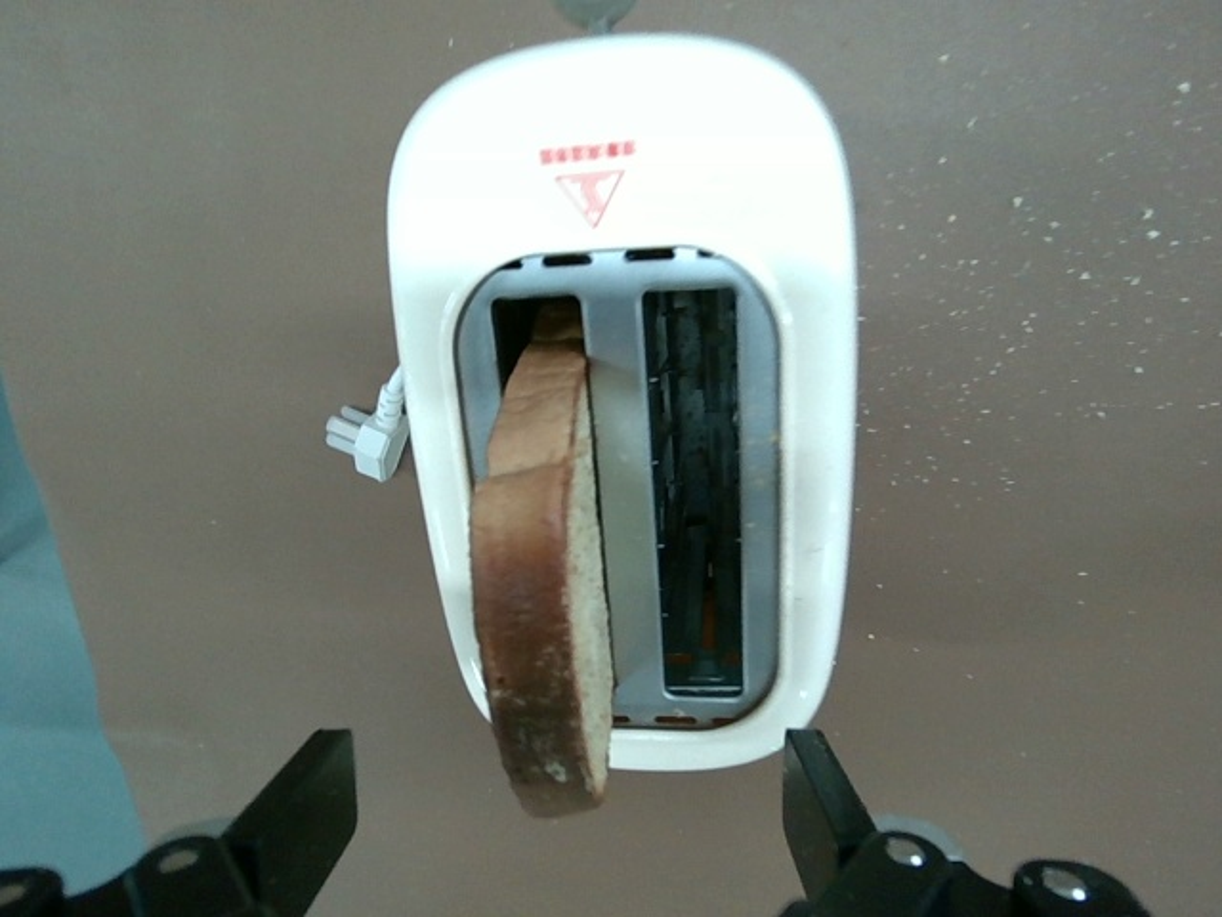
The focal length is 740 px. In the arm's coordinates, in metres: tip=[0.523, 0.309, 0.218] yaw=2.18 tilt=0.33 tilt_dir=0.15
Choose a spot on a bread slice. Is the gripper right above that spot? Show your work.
Bread slice: at (537, 535)
Where the gripper would land: (571, 746)
Gap right in the picture ≈ -0.005 m
Gap up in the picture ≈ 0.051 m
Picture right, in the arm's axes = (cos(yaw), sin(yaw)) = (cos(2.18), sin(2.18)) = (-0.572, 0.820)
Picture up, in the arm's axes = (-sin(yaw), cos(yaw)) = (-0.820, -0.572)
Move = gap right × picture right + gap up × picture up = -0.005 × (-0.572, 0.820) + 0.051 × (-0.820, -0.572) = (-0.039, -0.033) m
Target = tip + move = (0.523, 0.309) + (-0.039, -0.033) = (0.484, 0.276) m
Distance to move = √((-0.039)² + (-0.033)²) = 0.051 m
Lined up (within 0.02 m)? 0.051 ≥ 0.02, so no
